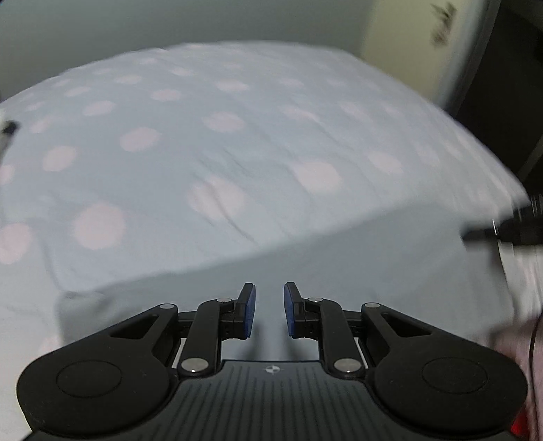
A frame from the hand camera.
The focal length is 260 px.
The surface at (272,281) lies at roughly 24.6 cm from the camera.
The surface at (424,101) lies at roughly 74.2 cm from the camera.
The surface at (331,282) lies at roughly 25.4 cm from the camera.
The surface at (185,233) lies at roughly 26.5 cm from the camera.
The surface at (119,316) lies at roughly 18.1 cm from the camera.
The surface at (378,121) lies at roughly 52.0 cm from the camera.
